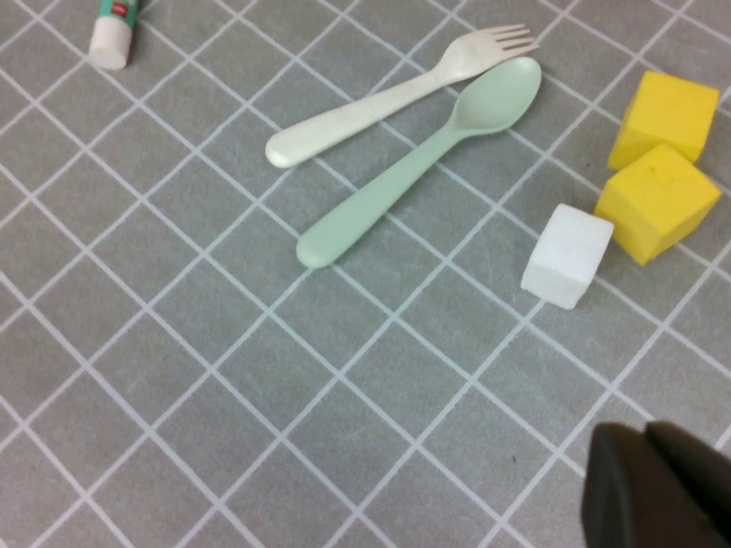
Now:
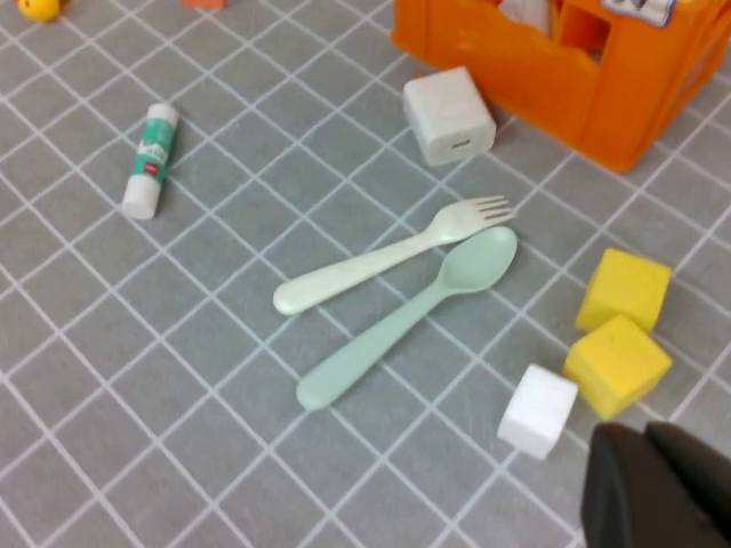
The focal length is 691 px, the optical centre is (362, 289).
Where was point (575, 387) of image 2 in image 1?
[610, 226]
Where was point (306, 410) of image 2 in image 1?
[308, 269]
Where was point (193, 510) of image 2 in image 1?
[190, 376]
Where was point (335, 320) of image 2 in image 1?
[336, 172]
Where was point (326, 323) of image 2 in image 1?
[326, 176]
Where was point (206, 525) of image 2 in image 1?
[205, 390]
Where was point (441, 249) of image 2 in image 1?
[453, 88]
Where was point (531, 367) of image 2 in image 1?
[560, 207]
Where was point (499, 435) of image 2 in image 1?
[523, 286]
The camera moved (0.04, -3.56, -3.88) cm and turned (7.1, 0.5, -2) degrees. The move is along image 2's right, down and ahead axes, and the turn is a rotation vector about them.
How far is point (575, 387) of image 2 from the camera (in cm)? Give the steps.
Same point in image 1: (610, 226)
Lens distortion: small
Corrected for the turn = (610, 226) rotated by (-7.1, -0.5, 2) degrees = (603, 320)
Disparity in y = 320 - 387 = -67 px
Pixels from centre = 320 - 289 = 31 px
Depth = (focal length * move down - pixels from centre * move ahead) / disparity = (691 * (-3.56) - 31 * (-3.88)) / (-67) = (-2459.96 - (-120.28)) / (-67) = -2339.68 / (-67) = 34.9 cm
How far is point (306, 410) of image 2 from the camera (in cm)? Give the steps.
Same point in image 1: (308, 269)
Lens distortion: small
Corrected for the turn = (308, 269) rotated by (-7.1, -0.5, 2) degrees = (301, 353)
Disparity in y = 353 - 410 = -57 px
Pixels from centre = 353 - 289 = 64 px
Depth = (focal length * move down - pixels from centre * move ahead) / disparity = (691 * (-3.56) - 64 * (-3.88)) / (-57) = (-2459.96 - (-248.32)) / (-57) = -2211.64 / (-57) = 38.8 cm
